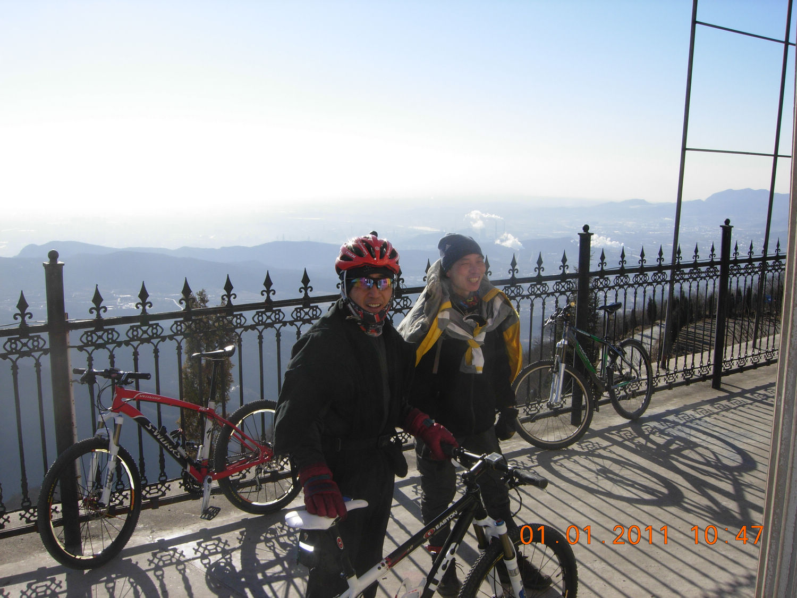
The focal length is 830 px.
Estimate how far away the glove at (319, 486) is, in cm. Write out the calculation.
Edge pixels: (314, 463), (330, 517)
Actual span ≈ 18.0 cm
Apparent span = √((330 - 314)² + (517 - 463)²) = 56 px
Depth = focal length · actual span / apparent span = 830 · 18.0 / 56 = 266.8 cm
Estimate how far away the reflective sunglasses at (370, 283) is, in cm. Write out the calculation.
Edge pixels: (350, 283), (393, 284)
Actual span ≈ 14.8 cm
Apparent span = √((393 - 350)² + (284 - 283)²) = 43 px
Depth = focal length · actual span / apparent span = 830 · 14.8 / 43 = 285.7 cm
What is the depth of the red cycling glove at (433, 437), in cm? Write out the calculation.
Edge pixels: (408, 412), (451, 455)
Actual span ≈ 23.4 cm
Apparent span = √((451 - 408)² + (455 - 412)²) = 61 px
Depth = focal length · actual span / apparent span = 830 · 23.4 / 61 = 318.4 cm
